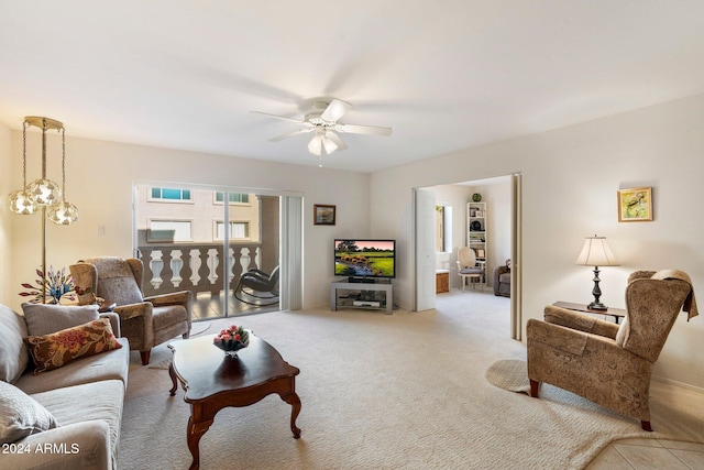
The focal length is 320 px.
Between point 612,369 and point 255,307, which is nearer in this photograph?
point 612,369

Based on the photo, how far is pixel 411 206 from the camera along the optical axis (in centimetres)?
521

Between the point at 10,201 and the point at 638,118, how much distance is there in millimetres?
5891

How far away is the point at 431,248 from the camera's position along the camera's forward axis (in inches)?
216

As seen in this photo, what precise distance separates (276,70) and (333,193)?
351 centimetres

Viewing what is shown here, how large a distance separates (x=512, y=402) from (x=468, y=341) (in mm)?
1350

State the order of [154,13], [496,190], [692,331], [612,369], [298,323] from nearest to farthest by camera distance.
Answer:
1. [154,13]
2. [612,369]
3. [692,331]
4. [298,323]
5. [496,190]

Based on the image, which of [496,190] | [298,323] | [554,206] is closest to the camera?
[554,206]

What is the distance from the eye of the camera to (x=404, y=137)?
3723 millimetres

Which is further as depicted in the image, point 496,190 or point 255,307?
point 496,190

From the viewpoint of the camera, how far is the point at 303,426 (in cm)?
215

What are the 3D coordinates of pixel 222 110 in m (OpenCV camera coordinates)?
(-1.16, -1.11, 2.90)

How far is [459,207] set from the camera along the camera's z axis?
7602 millimetres

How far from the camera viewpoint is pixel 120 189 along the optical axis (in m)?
4.03

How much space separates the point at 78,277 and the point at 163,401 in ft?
5.30

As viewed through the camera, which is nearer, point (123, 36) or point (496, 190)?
point (123, 36)

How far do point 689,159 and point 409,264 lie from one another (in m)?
3.39

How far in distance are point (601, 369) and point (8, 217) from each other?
5.62 metres

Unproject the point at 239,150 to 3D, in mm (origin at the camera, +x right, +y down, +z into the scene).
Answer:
(-1521, -1143, 4375)

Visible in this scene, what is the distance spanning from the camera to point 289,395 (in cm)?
200

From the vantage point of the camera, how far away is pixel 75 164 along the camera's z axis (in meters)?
3.79

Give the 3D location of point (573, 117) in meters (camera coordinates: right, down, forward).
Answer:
(2.10, -1.11, 3.07)

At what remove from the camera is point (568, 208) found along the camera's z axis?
3348 mm
